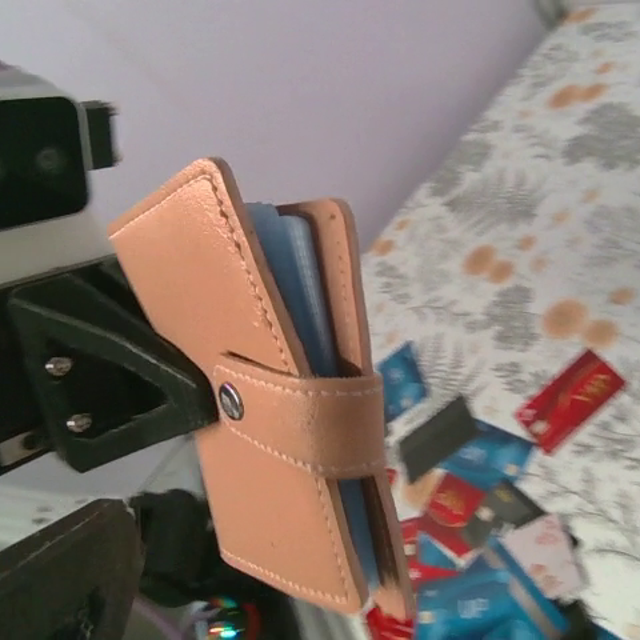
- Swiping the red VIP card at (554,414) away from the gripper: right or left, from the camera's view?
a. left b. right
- b
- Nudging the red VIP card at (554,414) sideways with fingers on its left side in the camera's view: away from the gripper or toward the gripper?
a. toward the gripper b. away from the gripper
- b
